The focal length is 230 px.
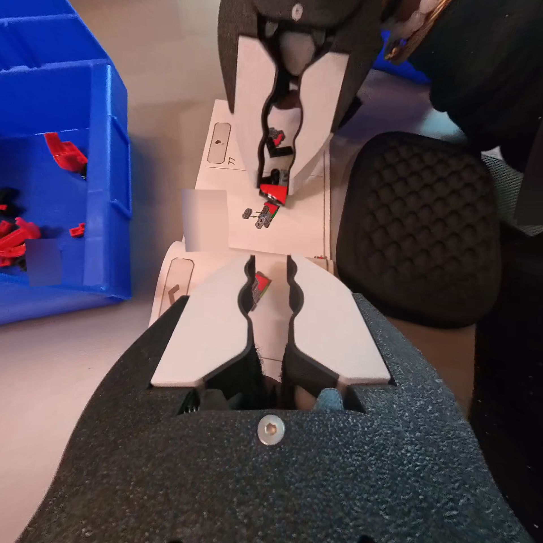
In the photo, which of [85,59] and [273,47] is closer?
[273,47]

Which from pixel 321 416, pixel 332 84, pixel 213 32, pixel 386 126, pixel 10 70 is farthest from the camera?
pixel 213 32

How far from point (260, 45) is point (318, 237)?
13.4cm

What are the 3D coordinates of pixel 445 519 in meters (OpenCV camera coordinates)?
(0.029, 0.042, 0.038)

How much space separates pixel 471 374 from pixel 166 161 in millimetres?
314

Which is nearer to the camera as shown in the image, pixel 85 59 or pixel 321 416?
pixel 321 416

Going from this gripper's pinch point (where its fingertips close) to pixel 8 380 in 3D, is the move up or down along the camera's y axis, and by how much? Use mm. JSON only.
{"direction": "down", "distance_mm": 84}

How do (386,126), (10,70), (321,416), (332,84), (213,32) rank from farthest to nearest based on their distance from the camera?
(213,32), (386,126), (10,70), (332,84), (321,416)

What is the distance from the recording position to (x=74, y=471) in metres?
0.048

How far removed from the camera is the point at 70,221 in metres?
0.195

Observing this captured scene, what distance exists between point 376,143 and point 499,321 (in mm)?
179

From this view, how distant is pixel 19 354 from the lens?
0.531 feet

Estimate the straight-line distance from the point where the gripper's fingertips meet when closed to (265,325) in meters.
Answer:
0.057

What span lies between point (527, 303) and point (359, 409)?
7.24 inches

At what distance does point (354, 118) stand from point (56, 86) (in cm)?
28.0

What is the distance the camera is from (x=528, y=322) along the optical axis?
15.1 centimetres

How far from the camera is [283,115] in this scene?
248 mm

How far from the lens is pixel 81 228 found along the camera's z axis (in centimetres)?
18.6

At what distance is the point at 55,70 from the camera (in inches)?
7.26

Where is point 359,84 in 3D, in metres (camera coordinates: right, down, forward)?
(0.055, -0.117, 0.143)

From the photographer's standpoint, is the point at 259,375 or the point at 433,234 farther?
the point at 433,234

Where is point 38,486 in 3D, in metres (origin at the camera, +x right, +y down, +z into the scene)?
(-0.141, 0.130, 0.138)

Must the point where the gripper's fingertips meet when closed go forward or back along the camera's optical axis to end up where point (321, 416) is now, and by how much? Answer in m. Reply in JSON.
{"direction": "back", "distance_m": 0.093}

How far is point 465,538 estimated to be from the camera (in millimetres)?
36

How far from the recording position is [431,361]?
16.9 centimetres

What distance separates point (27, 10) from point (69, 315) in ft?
0.701

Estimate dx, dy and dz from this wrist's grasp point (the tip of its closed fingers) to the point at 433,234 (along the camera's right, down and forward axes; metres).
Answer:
(0.132, -0.021, 0.040)
